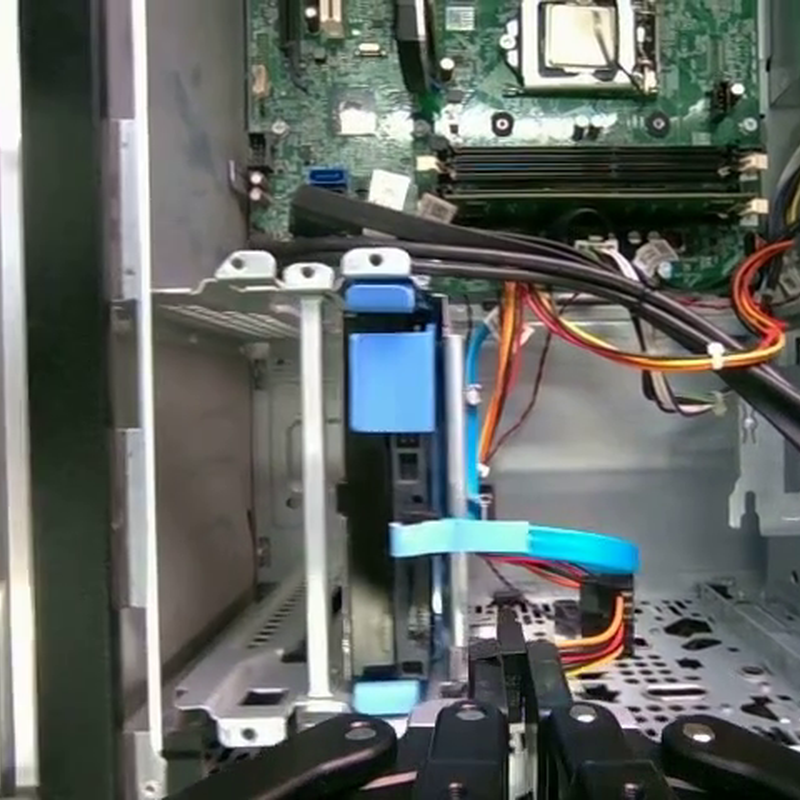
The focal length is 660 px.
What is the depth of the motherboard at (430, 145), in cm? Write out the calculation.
True size ≈ 24.1 cm
Endpoints: (250, 145), (759, 145)
Apparent size = 759 - 250 = 509 px
Depth = focal length × true size / apparent size = 660 × 24.1 / 509 = 31.2 cm
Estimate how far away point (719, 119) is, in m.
0.313
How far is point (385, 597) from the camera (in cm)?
18.0
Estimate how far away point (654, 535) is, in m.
0.334
